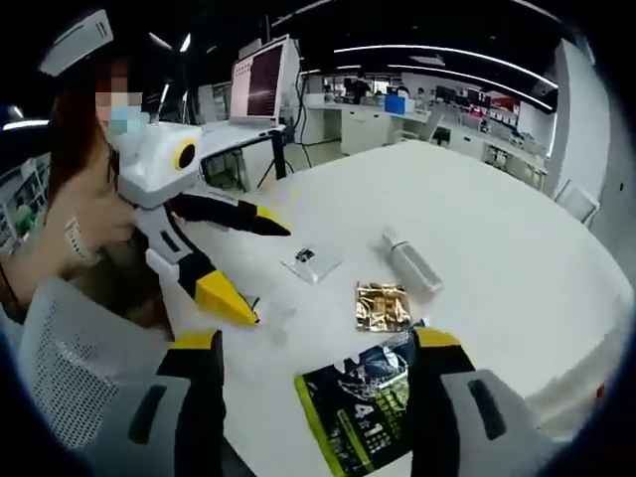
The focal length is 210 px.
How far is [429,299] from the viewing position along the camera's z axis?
0.214 meters

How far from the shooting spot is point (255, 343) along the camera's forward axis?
19.1 centimetres

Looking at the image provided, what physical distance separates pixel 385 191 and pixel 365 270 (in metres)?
0.242

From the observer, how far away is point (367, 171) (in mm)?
532

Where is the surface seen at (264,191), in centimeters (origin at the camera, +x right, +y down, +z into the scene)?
(-11.6, -10.8, 46.2)

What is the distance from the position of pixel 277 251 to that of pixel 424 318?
0.215 metres

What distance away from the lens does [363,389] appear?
0.146m

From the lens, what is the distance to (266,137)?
42.7 centimetres

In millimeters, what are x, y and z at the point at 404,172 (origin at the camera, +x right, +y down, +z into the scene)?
(251, -186, 531)

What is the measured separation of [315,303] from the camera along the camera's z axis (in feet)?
0.752

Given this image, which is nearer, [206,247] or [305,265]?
[305,265]

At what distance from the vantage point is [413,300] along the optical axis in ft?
0.719

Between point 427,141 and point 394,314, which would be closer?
point 394,314

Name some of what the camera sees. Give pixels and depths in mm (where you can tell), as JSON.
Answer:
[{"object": "sachet pack", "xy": [358, 407], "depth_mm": 132}, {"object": "gold packet", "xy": [382, 304], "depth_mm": 219}, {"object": "white mesh chair", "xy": [69, 368]}, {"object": "person", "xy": [80, 230]}, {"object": "clear sachet", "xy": [312, 260]}, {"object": "monitor", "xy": [263, 79], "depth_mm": 403}]

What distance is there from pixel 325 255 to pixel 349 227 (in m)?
0.077

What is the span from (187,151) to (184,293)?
0.636 ft

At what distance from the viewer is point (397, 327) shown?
7.64 inches

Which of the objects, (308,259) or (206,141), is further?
(206,141)
